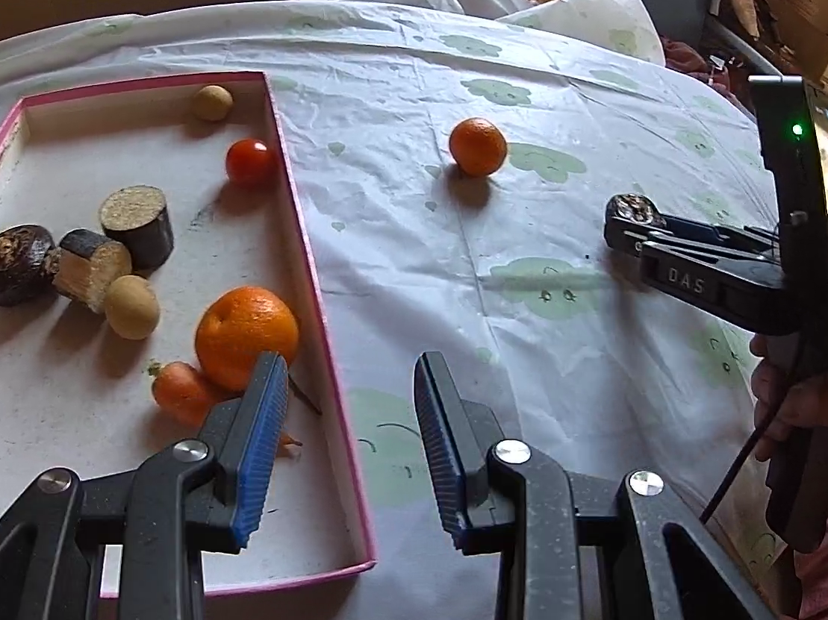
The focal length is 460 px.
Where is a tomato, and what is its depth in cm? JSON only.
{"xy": [249, 160], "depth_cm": 24.2}
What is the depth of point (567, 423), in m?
0.175
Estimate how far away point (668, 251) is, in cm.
16.4
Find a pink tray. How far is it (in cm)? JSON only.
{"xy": [1, 396], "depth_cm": 14.9}
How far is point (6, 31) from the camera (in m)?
1.072
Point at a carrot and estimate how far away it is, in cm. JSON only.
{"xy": [183, 392], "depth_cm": 15.0}
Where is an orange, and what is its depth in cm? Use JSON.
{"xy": [249, 321], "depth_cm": 15.7}
